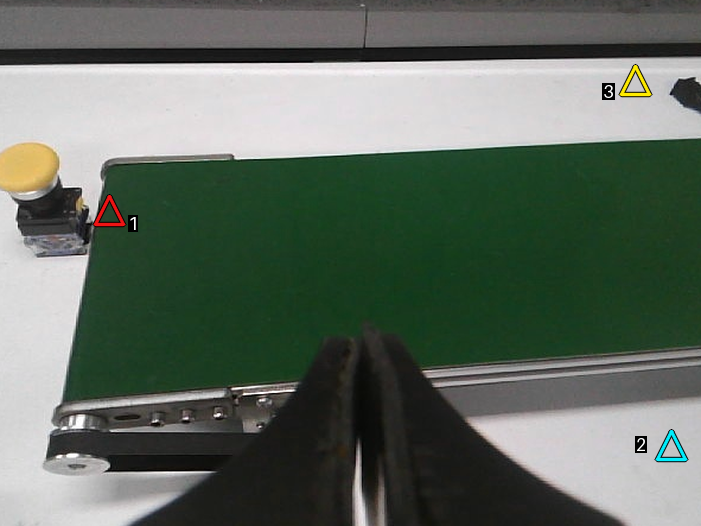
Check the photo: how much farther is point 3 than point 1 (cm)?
19.5
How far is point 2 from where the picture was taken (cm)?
34.4
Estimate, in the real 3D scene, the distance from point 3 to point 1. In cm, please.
46.9
